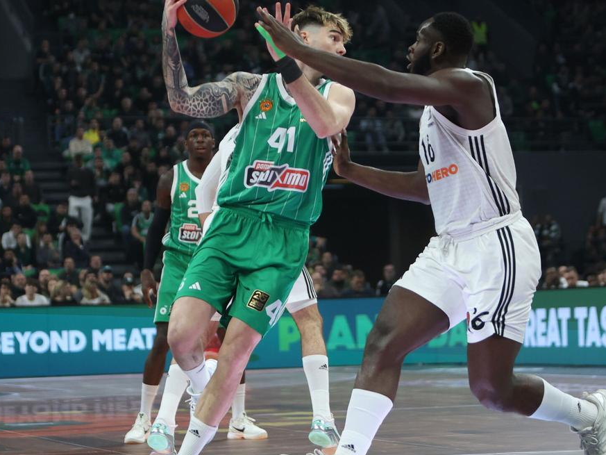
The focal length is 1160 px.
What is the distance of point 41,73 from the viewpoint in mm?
25488

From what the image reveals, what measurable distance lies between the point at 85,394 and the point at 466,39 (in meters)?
10.1

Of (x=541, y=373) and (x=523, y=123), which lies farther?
(x=523, y=123)

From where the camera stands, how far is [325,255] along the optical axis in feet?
71.1

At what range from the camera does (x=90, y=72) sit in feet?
82.9

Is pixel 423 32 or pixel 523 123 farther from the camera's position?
pixel 523 123

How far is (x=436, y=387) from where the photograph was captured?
46.2 feet

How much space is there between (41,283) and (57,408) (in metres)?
7.01

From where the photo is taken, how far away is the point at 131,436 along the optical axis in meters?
8.60

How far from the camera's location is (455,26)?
5540mm

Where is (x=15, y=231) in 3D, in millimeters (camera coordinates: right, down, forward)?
(-4992, 74, 20316)

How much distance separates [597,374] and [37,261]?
10.0 meters

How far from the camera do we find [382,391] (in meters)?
5.34

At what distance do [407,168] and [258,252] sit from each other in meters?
20.2

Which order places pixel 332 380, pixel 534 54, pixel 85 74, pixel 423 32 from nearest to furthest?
pixel 423 32
pixel 332 380
pixel 85 74
pixel 534 54

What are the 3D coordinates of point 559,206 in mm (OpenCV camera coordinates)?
(6162, -500, 27747)

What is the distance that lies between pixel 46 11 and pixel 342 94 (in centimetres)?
2391

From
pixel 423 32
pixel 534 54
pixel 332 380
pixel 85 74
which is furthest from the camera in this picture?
pixel 534 54

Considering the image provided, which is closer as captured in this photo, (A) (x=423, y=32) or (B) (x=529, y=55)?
(A) (x=423, y=32)

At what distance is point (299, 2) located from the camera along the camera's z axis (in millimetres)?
31324

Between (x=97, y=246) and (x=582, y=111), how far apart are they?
527 inches

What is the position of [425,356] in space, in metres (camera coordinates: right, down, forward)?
(2.08, 2.20, 19.72)

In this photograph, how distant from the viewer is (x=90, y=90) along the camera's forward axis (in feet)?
82.8
